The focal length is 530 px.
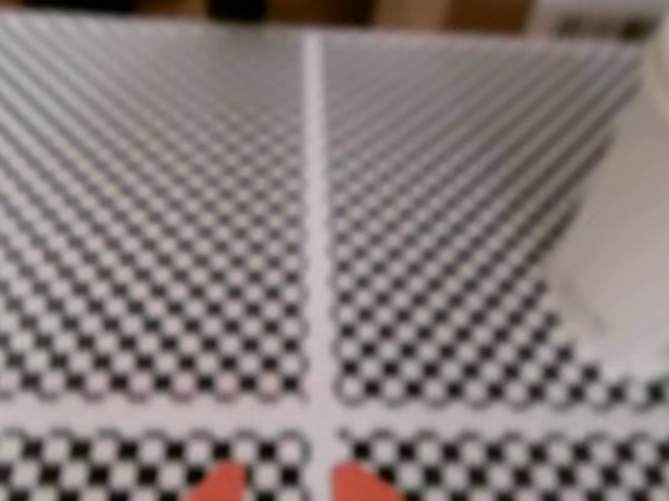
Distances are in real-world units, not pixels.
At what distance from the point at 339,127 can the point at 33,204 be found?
12.6 cm

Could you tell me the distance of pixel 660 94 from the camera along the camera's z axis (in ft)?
0.415

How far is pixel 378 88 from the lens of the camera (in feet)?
0.810

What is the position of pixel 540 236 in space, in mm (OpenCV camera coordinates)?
(81, -6, 215)

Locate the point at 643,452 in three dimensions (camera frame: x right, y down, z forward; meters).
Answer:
(0.095, 0.062, 0.175)

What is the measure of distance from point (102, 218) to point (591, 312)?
173 mm

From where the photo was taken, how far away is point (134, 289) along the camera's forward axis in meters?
0.183

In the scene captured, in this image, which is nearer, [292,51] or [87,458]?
[87,458]

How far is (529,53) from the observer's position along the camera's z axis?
272mm

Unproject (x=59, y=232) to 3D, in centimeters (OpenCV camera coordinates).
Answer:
(-10.0, -0.7, 19.1)

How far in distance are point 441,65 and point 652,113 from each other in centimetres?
14.0

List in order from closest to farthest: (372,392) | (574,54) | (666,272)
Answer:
(666,272) → (372,392) → (574,54)

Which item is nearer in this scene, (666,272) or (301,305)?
(666,272)

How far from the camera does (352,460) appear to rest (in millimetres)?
169

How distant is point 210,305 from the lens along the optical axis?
0.185 m

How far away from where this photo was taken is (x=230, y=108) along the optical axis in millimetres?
230

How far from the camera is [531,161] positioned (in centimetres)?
23.4

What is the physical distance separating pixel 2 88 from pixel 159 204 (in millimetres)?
96

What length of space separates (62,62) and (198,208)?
0.346 feet

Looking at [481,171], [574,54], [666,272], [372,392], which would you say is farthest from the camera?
[574,54]

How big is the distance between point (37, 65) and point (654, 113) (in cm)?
23.9

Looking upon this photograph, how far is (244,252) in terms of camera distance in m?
0.195

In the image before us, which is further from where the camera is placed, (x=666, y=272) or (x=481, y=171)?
(x=481, y=171)
